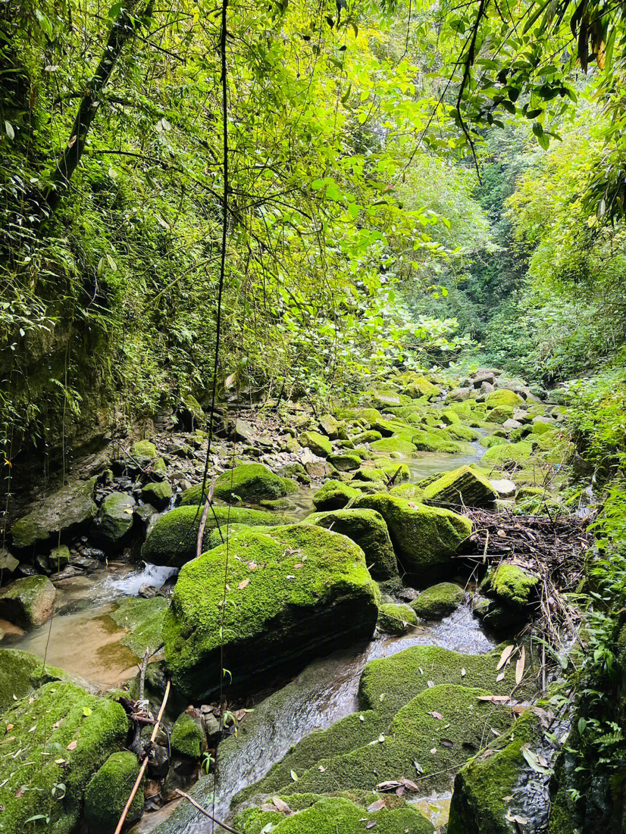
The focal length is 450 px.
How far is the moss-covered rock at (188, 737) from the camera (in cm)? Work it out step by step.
Edge pixels: (172, 727), (206, 745)
Real size ≈ 26.9 cm
Apparent size = √((206 − 172)² + (745 − 727)²) = 38 px
Depth = focal length × real size ÷ apparent size = 450 × 26.9 ÷ 38 = 318.6 cm
